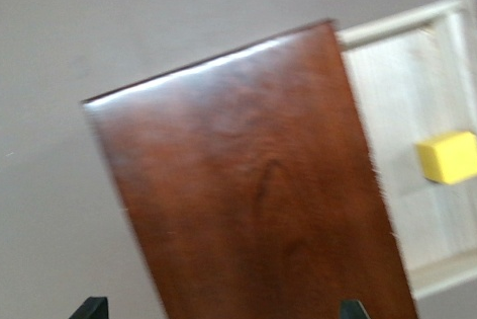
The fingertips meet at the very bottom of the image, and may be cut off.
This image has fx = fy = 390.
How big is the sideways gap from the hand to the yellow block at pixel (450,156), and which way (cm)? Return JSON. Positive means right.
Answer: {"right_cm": 24.2}
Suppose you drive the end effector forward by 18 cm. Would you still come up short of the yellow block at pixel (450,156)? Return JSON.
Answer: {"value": true}
